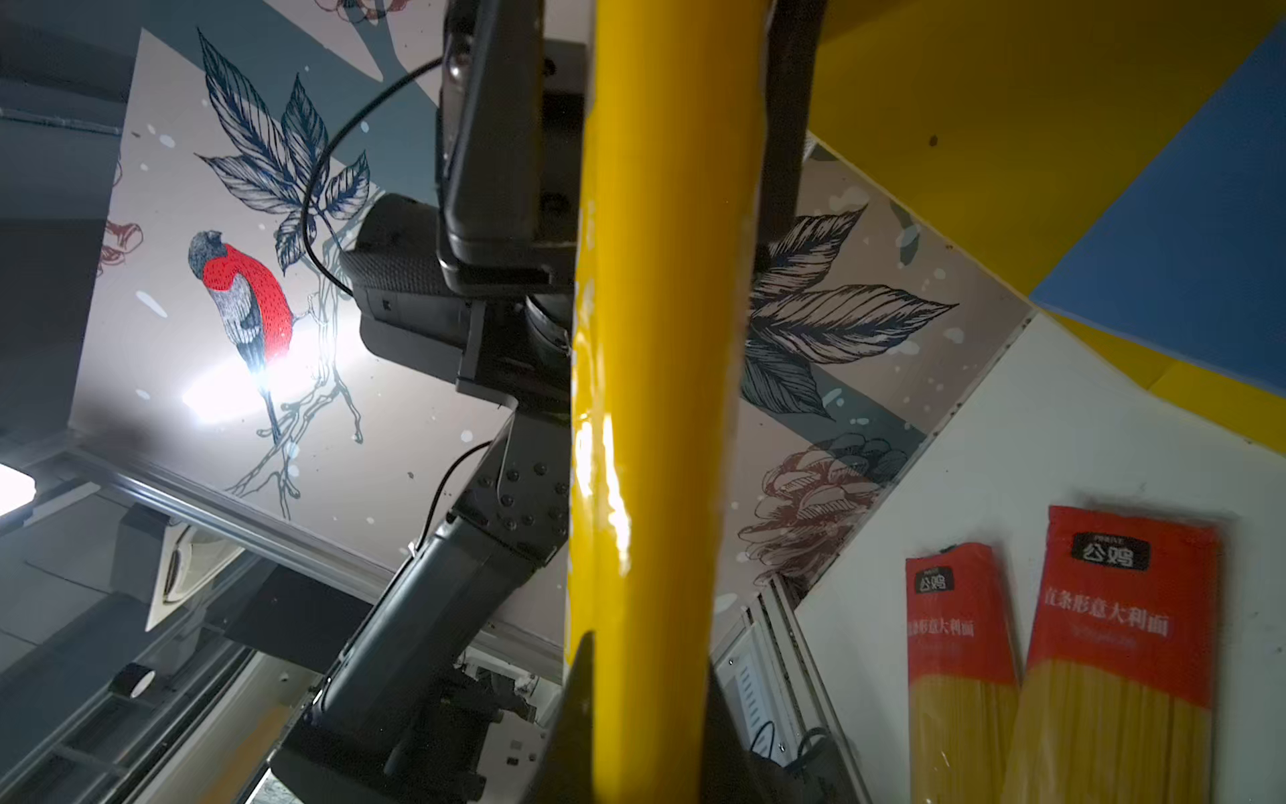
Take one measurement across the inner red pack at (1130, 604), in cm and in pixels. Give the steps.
True span ≈ 9.8 cm
Opposite edges: (1120, 675), (1143, 518)
Span in the image = sqrt((1143 - 1120)^2 + (675 - 518)^2) = 159 px
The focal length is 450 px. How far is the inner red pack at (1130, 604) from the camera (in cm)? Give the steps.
Depth = focal length * true span / span in the image = 450 * 9.8 / 159 = 27.7 cm
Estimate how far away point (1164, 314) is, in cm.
24.7
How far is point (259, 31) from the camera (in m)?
0.457
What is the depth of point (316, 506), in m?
0.629
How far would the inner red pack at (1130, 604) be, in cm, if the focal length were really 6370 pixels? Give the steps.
Depth = focal length * true span / span in the image = 6370 * 9.8 / 159 = 392.6 cm
